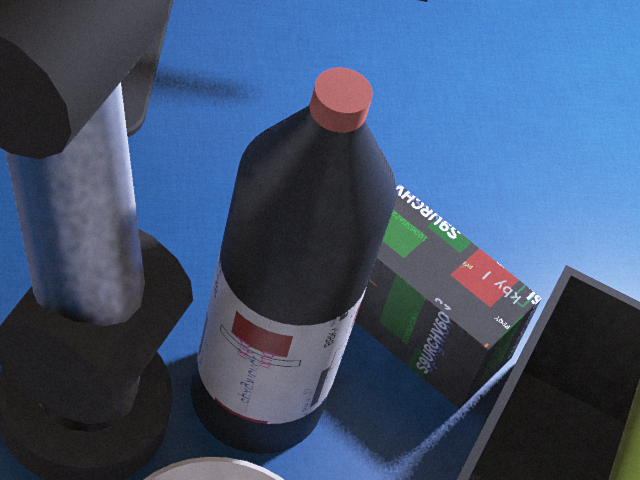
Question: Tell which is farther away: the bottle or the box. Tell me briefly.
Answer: The box is further away.

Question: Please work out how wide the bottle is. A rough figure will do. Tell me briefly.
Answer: 86 millimeters wide.

